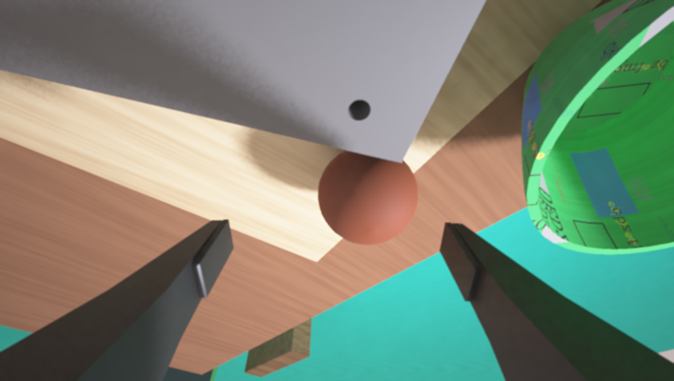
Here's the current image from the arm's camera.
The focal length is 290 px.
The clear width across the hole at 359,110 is 0.009 m.
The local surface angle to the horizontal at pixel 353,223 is 23 degrees.
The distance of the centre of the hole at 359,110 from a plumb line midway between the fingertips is 0.034 m.
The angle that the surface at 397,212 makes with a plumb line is 55 degrees.
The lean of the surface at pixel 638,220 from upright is 22 degrees.
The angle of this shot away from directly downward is 41 degrees.
